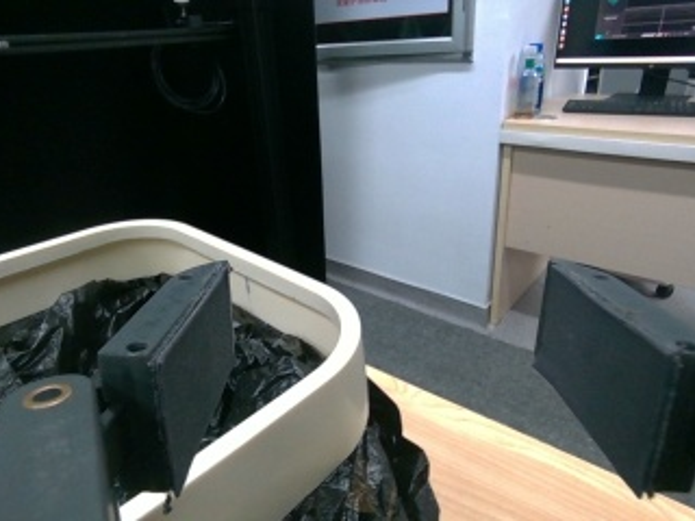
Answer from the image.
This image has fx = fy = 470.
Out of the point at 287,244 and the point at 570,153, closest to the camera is the point at 570,153.
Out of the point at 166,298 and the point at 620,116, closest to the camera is the point at 166,298.
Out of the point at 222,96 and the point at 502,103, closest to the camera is the point at 502,103.
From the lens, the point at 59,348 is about 0.6 feet away.
